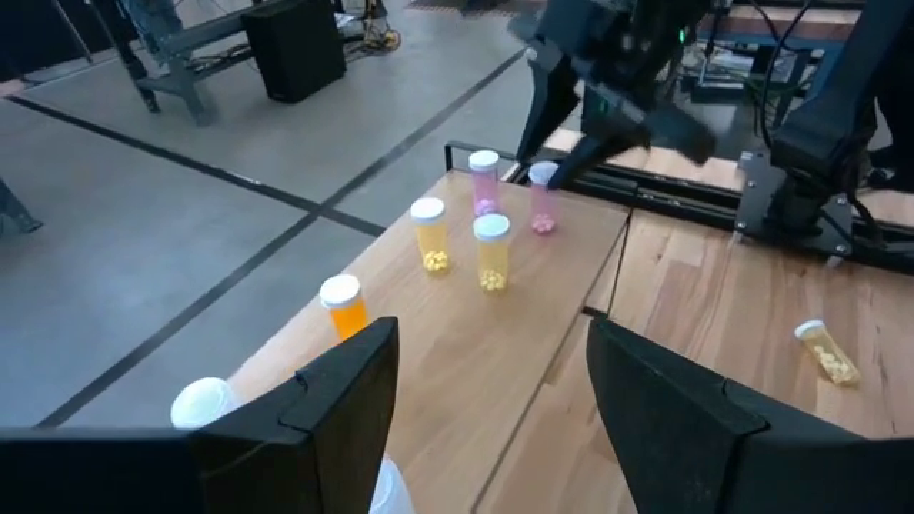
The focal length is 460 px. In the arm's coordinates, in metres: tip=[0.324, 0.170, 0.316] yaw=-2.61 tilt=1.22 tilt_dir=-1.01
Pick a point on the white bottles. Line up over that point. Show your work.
White bottles: pixel (200, 404)
Spot straight below the gripper: below the picture
Offset right in the picture: about -0.162 m
Offset up in the picture: about 0.068 m
Picture right, in the arm's axes = (cos(yaw), sin(yaw)) = (cos(-2.61), sin(-2.61)) = (-0.862, -0.507)
Picture up, in the arm's axes = (-sin(yaw), cos(yaw)) = (0.507, -0.862)
Move = offset right * picture right + offset up * picture up = -0.162 * (-0.862, -0.507) + 0.068 * (0.507, -0.862) = (0.174, 0.024) m
Goal = tip + move = (0.324, 0.170) + (0.174, 0.024) = (0.498, 0.194) m
Distance to move = sqrt(0.174^2 + 0.024^2) = 0.176 m
Lined up before moving (within 0.02 m)? 0.176 >= 0.02, so no
